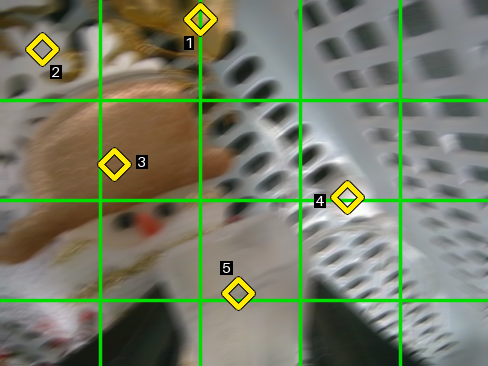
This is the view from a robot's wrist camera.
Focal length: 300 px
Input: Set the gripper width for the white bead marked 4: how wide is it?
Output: 1.5 centimeters
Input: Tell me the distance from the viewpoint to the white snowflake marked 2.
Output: 6.9 centimeters
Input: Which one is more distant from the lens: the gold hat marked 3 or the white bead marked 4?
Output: The white bead
